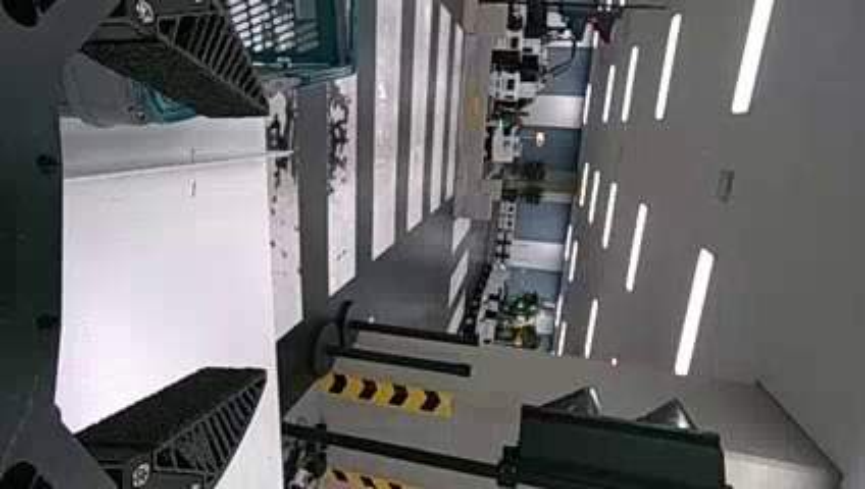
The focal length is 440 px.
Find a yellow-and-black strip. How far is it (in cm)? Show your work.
Location: (398, 396)
Endpoints: (323, 383), (450, 405)
Size in the image = √((450 − 323)² + (405 − 383)²) = 129 px
Real size ≈ 77.0 cm
Distance = focal length × real size / size in the image = 440 × 77.0 / 129 = 262.6 cm
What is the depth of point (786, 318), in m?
2.632
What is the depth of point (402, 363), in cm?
248.5
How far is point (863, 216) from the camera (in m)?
2.134
